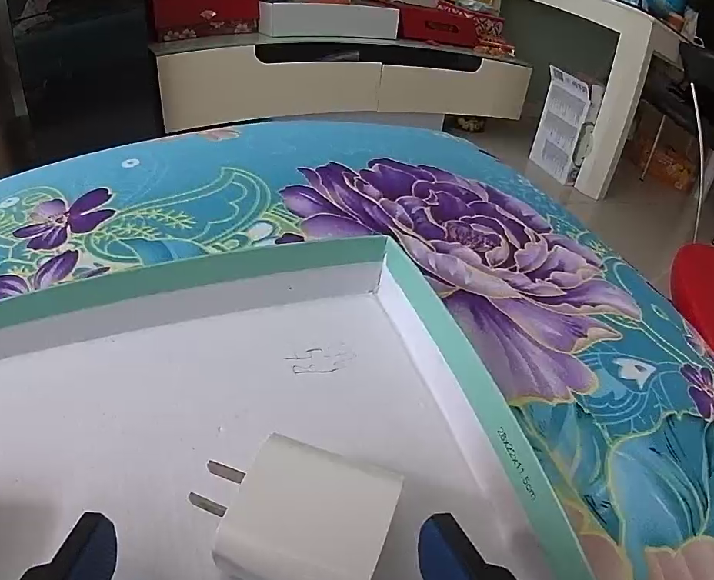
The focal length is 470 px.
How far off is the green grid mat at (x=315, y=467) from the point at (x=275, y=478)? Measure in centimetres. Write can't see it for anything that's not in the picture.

can't see it

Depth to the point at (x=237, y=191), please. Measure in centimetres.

28.6 cm.

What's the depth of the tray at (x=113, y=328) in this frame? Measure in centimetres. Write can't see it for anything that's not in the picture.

18.4 cm.

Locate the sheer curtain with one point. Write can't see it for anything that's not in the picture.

can't see it

